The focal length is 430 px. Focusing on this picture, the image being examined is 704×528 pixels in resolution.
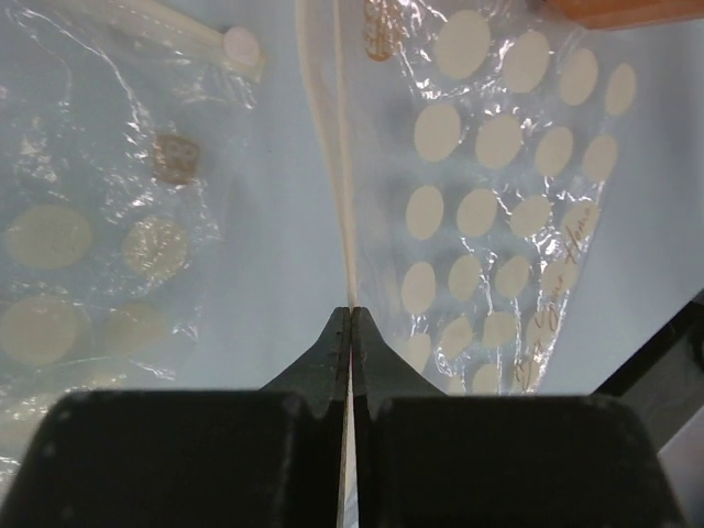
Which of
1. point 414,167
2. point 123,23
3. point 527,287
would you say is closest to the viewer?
point 123,23

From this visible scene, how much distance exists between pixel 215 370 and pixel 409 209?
137 millimetres

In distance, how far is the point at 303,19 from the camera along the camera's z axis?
19.6 cm

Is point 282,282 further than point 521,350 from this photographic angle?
No

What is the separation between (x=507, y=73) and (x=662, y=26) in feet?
0.451

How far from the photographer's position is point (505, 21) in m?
0.232

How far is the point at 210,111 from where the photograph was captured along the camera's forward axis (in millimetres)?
191

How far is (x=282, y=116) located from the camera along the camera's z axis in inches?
8.05

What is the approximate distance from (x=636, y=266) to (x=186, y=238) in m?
0.347

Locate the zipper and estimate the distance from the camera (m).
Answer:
(328, 153), 0.219 m

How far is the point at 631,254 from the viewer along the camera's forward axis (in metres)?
0.345

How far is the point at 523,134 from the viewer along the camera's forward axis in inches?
10.29

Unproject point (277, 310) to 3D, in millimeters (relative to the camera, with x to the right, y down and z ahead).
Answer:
(-41, 27, 231)

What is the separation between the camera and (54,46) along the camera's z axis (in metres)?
0.158

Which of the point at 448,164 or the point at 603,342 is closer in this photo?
the point at 448,164

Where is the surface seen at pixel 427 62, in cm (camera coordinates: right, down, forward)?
(3.8, -10.3, 22.3)

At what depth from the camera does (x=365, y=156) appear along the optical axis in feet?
0.744

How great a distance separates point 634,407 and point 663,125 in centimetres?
26.0
